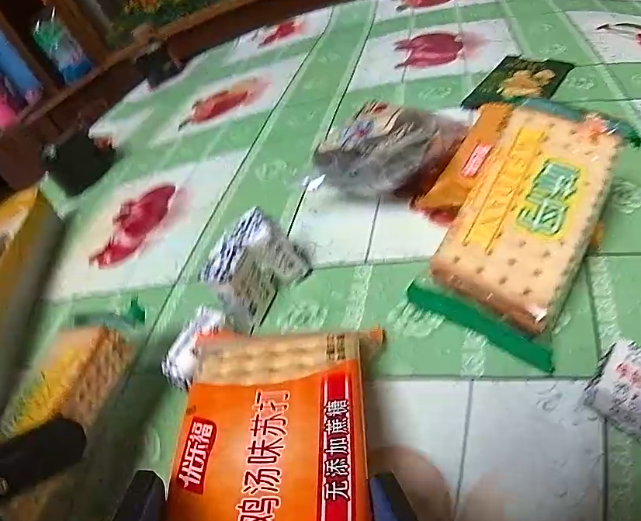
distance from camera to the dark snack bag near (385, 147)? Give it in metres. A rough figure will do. 0.20 metres
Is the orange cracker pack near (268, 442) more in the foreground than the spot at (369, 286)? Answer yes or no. yes
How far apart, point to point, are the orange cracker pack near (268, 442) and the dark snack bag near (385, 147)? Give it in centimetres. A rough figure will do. 13 centimetres
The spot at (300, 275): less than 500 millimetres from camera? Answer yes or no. yes
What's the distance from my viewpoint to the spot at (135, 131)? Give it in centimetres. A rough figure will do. 51 centimetres
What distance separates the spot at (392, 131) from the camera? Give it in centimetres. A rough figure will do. 20 centimetres
